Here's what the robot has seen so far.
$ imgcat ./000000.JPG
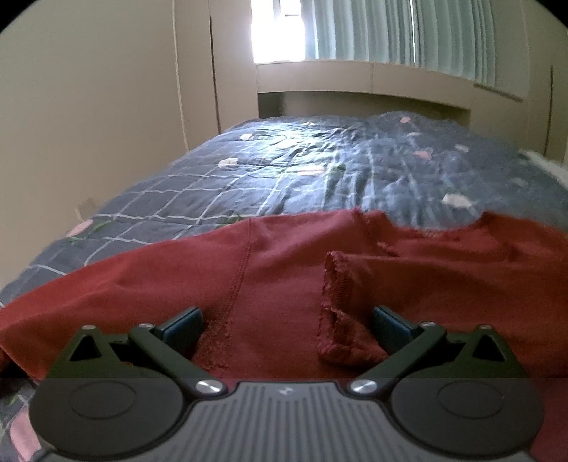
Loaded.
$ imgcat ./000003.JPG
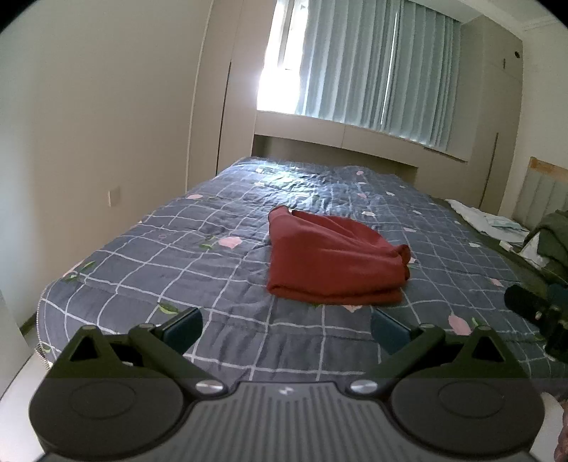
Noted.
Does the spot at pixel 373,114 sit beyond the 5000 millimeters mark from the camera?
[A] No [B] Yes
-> [A]
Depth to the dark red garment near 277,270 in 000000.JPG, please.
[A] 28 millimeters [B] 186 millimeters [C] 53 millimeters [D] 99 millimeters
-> [B]
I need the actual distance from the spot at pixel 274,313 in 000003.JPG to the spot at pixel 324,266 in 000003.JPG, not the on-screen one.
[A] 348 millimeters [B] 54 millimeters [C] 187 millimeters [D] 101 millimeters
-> [D]
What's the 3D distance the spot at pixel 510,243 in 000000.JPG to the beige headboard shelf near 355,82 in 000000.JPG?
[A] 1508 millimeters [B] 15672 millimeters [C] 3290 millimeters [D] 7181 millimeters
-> [A]
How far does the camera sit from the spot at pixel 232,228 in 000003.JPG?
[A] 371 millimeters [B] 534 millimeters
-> [B]
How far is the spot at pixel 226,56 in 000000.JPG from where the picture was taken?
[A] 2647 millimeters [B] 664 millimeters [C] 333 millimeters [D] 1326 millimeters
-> [D]
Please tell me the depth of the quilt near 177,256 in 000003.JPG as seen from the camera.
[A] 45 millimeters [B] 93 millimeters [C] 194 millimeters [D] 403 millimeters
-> [D]
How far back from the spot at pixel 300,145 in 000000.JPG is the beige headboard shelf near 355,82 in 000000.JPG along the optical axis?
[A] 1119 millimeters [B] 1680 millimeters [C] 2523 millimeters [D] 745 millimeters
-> [D]
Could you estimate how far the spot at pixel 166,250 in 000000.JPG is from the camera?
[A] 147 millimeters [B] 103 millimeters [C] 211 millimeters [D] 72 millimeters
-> [C]
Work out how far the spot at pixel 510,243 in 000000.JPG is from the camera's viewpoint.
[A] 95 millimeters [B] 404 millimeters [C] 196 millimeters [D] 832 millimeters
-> [C]
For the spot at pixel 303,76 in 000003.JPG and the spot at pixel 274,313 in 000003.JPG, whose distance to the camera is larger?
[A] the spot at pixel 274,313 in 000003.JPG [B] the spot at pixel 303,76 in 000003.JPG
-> [B]
